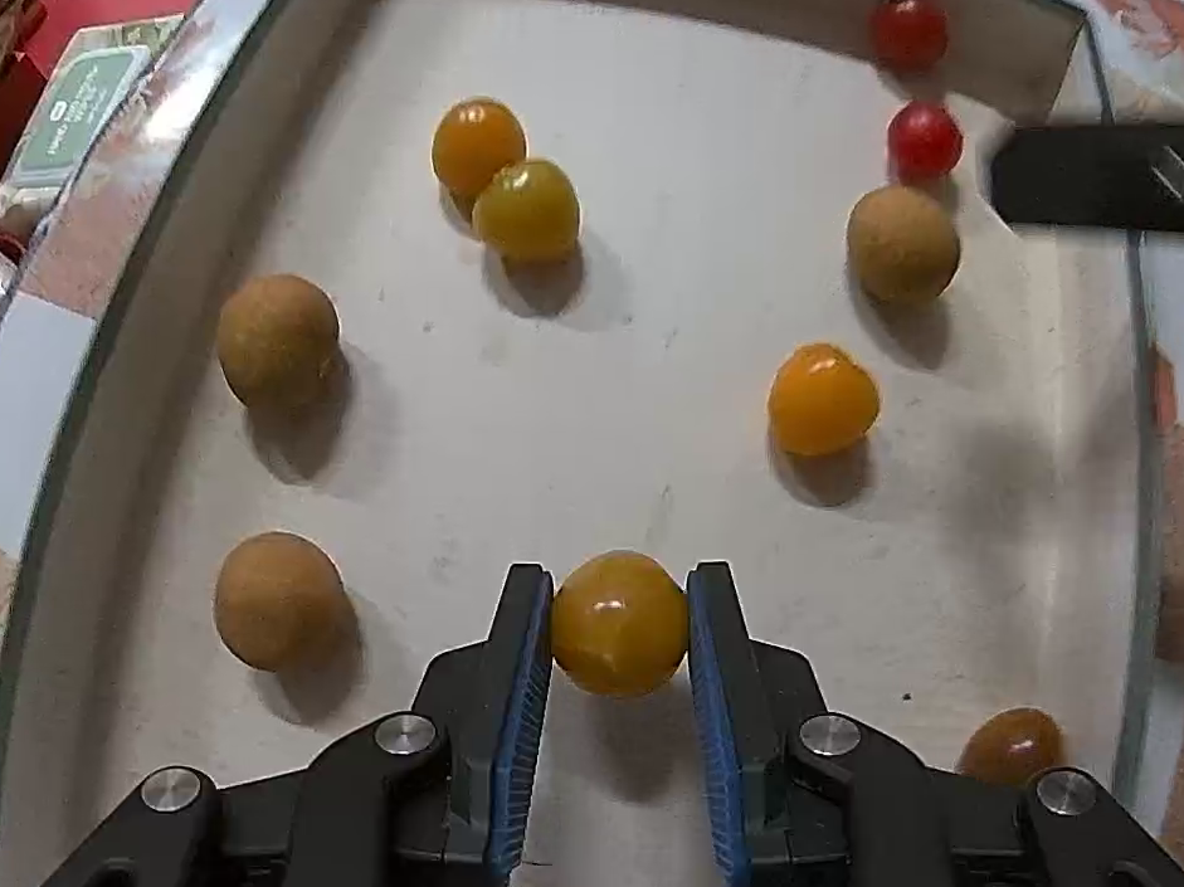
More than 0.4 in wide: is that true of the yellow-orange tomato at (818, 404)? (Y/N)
Y
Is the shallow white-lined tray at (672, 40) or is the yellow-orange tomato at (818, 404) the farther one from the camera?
shallow white-lined tray
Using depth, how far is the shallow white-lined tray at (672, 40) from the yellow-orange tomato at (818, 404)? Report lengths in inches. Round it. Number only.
4
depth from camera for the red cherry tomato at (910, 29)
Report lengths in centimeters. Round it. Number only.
18
